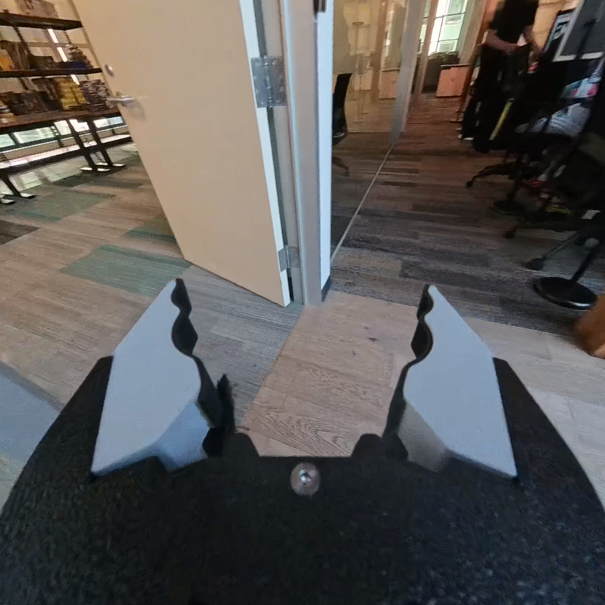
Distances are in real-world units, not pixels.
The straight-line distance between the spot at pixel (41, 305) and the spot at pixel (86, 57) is 20.8 feet.
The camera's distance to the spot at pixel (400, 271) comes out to 5.1 feet.
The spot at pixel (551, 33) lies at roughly 6.2 feet from the camera.
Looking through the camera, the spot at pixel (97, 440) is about 0.2 feet away.
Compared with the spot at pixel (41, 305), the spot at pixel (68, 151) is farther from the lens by 10.1 feet.
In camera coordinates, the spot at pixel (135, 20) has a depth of 2.8 feet.
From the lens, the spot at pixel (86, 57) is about 16.0 feet away.
